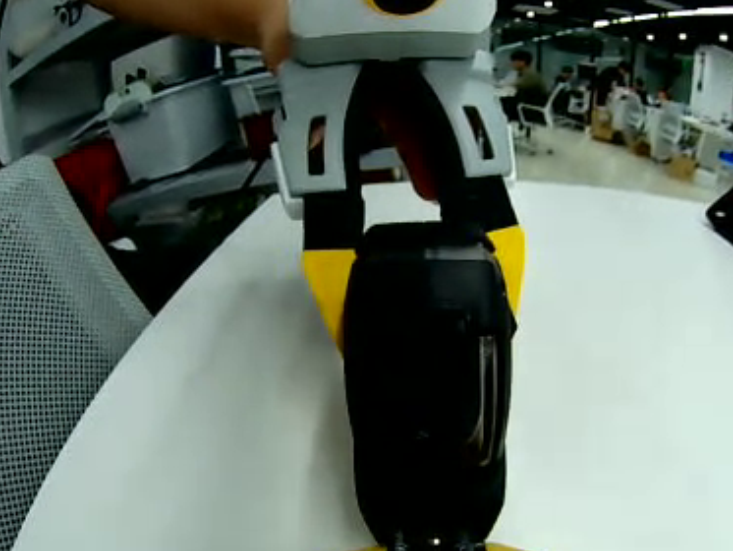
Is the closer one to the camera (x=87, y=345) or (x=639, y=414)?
(x=639, y=414)

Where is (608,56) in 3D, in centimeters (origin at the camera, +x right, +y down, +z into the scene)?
(297.7, -307.1, 429.5)

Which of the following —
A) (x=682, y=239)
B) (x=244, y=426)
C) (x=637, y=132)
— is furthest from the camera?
(x=637, y=132)

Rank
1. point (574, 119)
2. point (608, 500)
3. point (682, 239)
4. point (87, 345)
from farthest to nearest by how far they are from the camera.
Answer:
point (574, 119), point (682, 239), point (87, 345), point (608, 500)

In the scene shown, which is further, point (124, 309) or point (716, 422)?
point (124, 309)

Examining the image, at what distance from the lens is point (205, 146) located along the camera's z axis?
1.311 metres

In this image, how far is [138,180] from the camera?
1.271 metres

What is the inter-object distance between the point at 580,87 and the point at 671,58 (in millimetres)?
1412

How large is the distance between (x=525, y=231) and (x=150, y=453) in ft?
1.105

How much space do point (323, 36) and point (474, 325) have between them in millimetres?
114

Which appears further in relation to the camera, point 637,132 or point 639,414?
point 637,132

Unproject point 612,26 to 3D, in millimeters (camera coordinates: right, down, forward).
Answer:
(2981, -3477, 4096)

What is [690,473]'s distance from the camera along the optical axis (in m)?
0.119

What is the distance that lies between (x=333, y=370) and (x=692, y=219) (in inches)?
17.51

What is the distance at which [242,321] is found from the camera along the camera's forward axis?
268 mm

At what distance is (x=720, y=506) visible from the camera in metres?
0.100

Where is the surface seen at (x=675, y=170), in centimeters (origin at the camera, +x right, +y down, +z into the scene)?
(275.8, -110.6, 299.9)

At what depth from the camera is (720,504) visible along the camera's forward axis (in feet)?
0.332

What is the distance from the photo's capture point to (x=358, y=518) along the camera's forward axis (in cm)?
13.5

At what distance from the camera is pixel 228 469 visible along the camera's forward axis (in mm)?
160

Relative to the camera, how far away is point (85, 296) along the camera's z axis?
0.840 feet

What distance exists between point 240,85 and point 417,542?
130.2 cm

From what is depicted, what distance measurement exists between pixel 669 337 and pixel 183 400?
0.282 m
